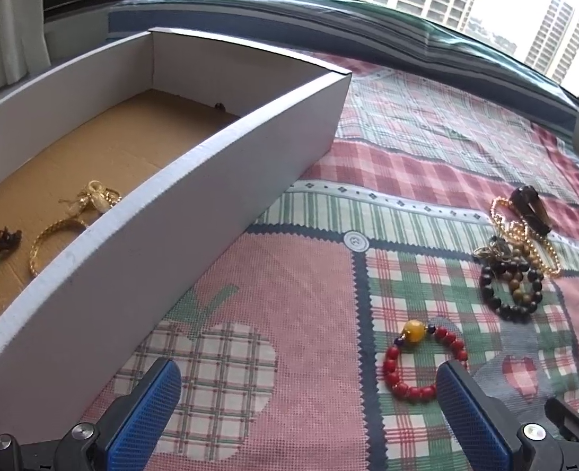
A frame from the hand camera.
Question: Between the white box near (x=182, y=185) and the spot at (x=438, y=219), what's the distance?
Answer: 26.8 cm

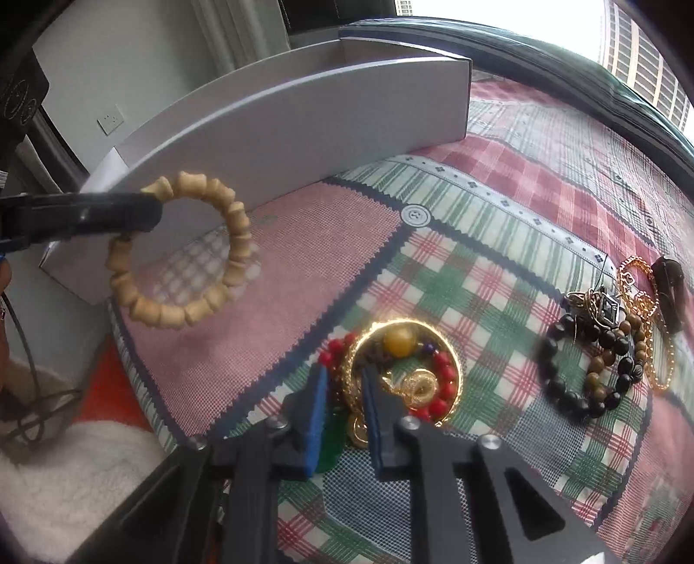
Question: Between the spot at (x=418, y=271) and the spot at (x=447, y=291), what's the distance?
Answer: 2.4 cm

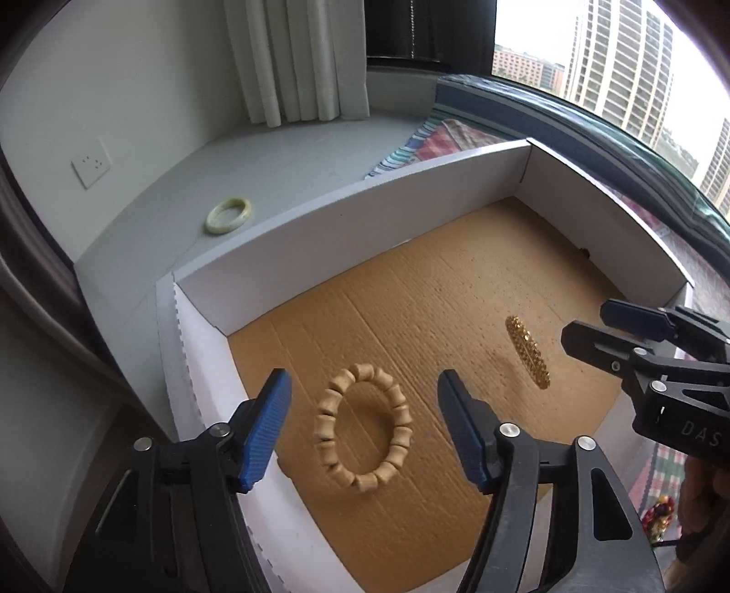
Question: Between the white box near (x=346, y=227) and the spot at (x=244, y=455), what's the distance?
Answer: 21.9 cm

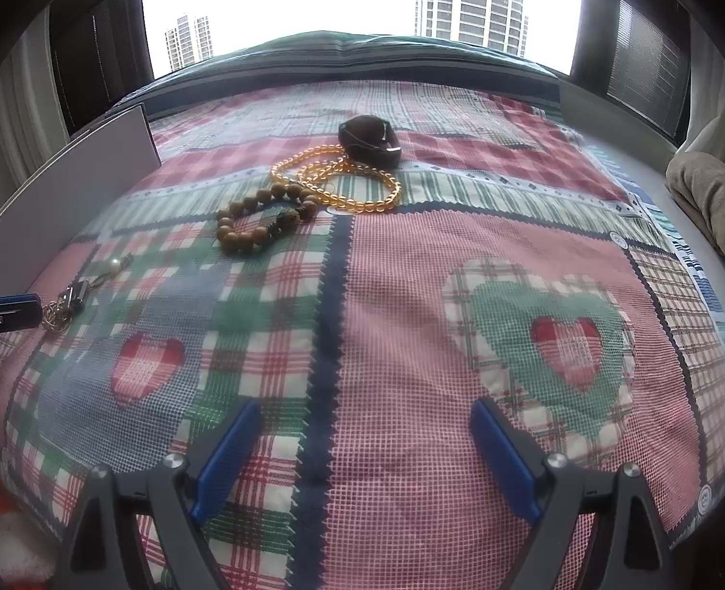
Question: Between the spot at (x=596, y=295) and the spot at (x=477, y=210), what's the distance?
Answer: 10.3 cm

